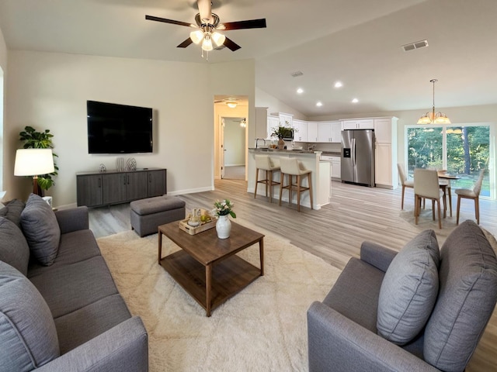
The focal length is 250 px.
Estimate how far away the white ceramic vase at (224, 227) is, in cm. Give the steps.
Endpoints: (223, 215), (223, 239)
True size ~ 21.6 cm
Apparent size = 239 - 215 = 24 px
Depth = focal length * true size / apparent size = 250 * 21.6 / 24 = 225.0 cm
